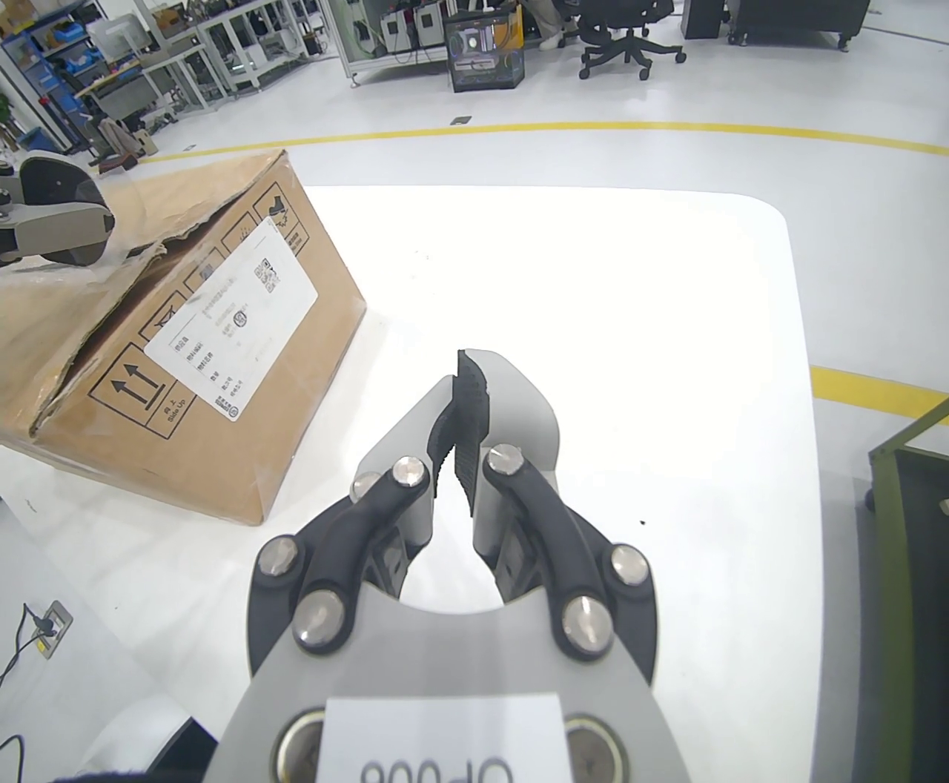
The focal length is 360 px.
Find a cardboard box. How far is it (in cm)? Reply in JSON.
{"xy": [87, 403], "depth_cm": 16.1}
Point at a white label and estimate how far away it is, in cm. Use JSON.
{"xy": [225, 338], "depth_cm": 23.2}
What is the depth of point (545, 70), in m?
2.49
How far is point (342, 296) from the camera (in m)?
0.34
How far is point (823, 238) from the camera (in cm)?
111.8
